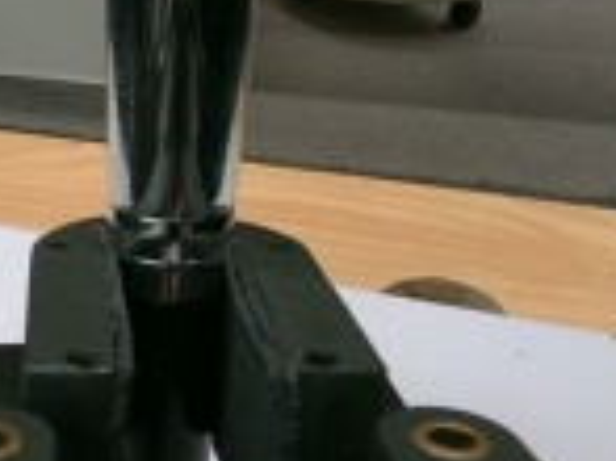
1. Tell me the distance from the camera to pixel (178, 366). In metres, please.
about 0.095 metres
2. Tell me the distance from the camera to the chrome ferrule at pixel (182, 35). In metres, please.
about 0.083 metres
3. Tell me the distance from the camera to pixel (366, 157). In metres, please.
about 1.511 metres
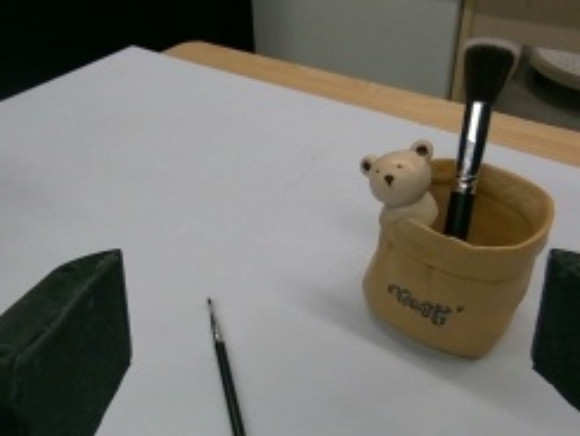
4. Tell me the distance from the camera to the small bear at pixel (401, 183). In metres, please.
about 0.226 metres
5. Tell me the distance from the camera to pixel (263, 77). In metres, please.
about 0.612 metres
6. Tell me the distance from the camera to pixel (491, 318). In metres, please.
about 0.243 metres
